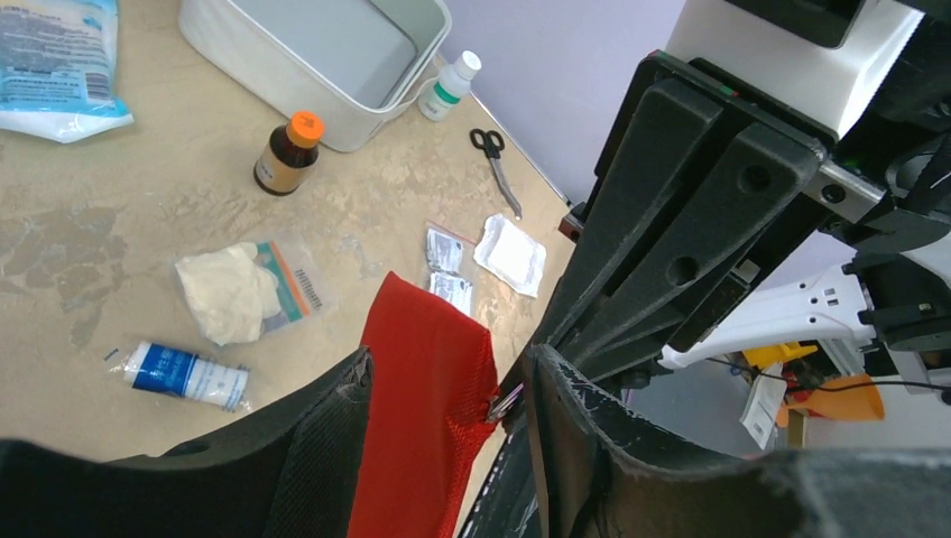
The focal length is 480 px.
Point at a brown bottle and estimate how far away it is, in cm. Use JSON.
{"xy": [288, 157], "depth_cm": 43.6}
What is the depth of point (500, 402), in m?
0.161
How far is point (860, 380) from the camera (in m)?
0.881
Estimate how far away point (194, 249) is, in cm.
42.4
